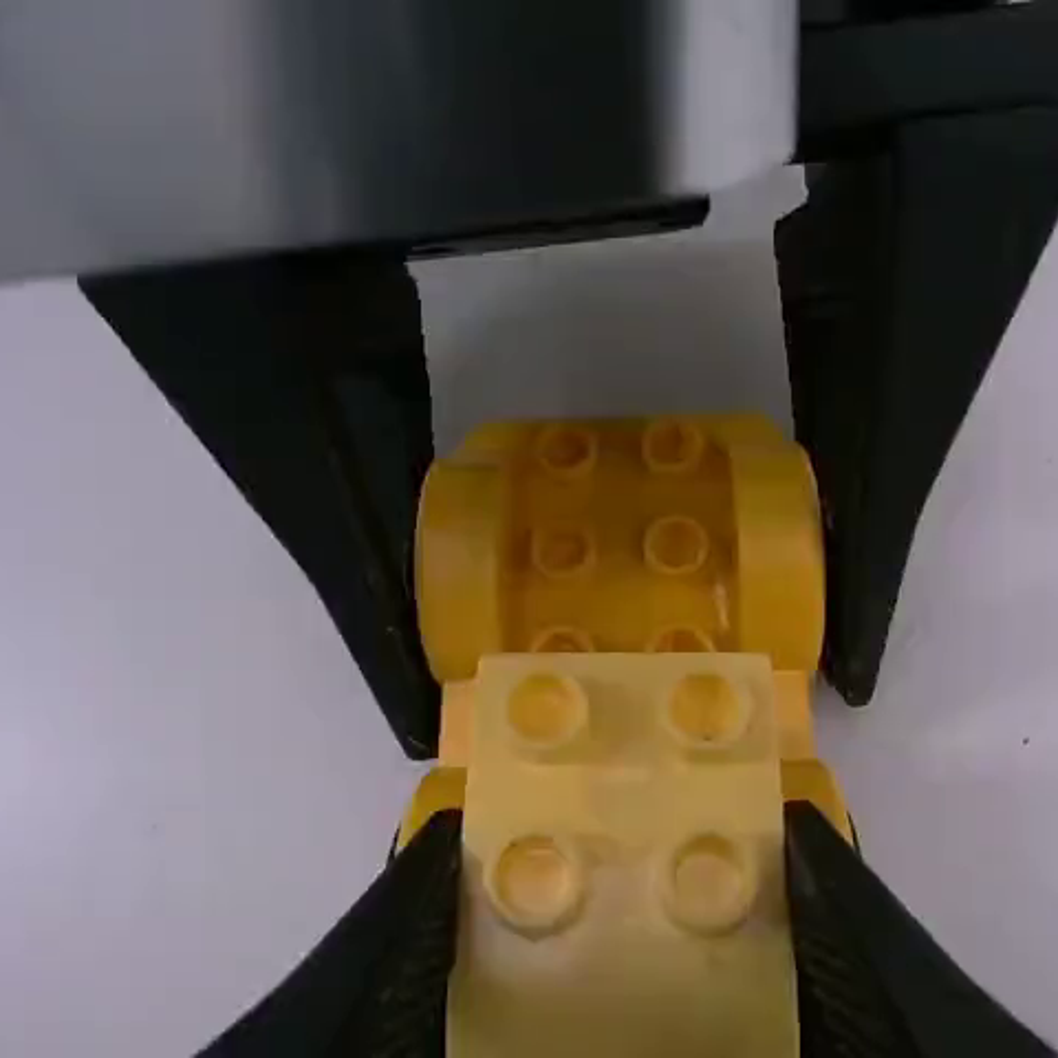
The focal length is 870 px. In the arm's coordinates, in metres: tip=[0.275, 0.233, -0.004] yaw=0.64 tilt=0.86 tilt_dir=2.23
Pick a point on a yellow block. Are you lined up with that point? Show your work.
Yellow block: pixel (620, 926)
Going straight down, the gripper lands at: (632, 856)
Gap right in the picture ≈ 0.000 m
Gap up in the picture ≈ -0.007 m
Picture right, in the arm's axes = (cos(yaw), sin(yaw)) = (cos(0.64), sin(0.64)) = (0.802, 0.597)
Picture up, in the arm's axes = (-sin(yaw), cos(yaw)) = (-0.597, 0.802)
Move = gap right · picture right + gap up · picture up = 0.000 · (0.802, 0.597) + (-0.007) · (-0.597, 0.802) = (0.004, -0.006) m
New position = tip + move = (0.275, 0.233) + (0.004, -0.006) = (0.279, 0.227) m
Length of the move = √(0.004² + (-0.006)²) = 0.007 m
Lined up (within 0.02 m)? 0.007 < 0.02, so yes
